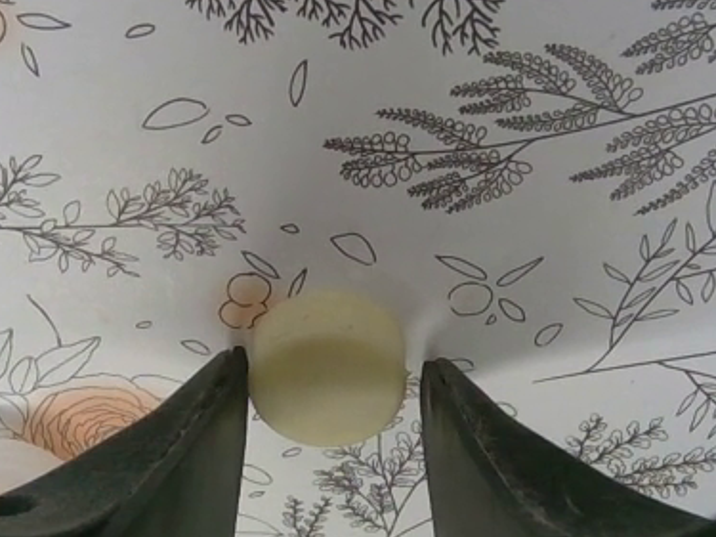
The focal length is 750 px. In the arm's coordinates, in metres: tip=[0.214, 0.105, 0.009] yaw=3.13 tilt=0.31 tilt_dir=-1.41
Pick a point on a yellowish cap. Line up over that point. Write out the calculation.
Yellowish cap: at (329, 367)
Going straight down, the gripper lands at: (332, 370)
Gap right in the image ≈ 0.000 m
Gap up in the image ≈ 0.008 m
Image right, in the arm's axes = (cos(yaw), sin(yaw)) = (cos(3.13), sin(3.13)) = (-1.000, 0.012)
Image up, in the arm's axes = (-sin(yaw), cos(yaw)) = (-0.012, -1.000)
Move = gap right × image right + gap up × image up = 0.000 × (-1.000, 0.012) + 0.008 × (-0.012, -1.000) = (0.000, -0.008) m
Target = tip + move = (0.214, 0.105) + (0.000, -0.008) = (0.214, 0.097) m
Distance to move = √(0.000² + (-0.008)²) = 0.008 m
Lined up already (within 0.02 m)? 0.008 < 0.02, so yes
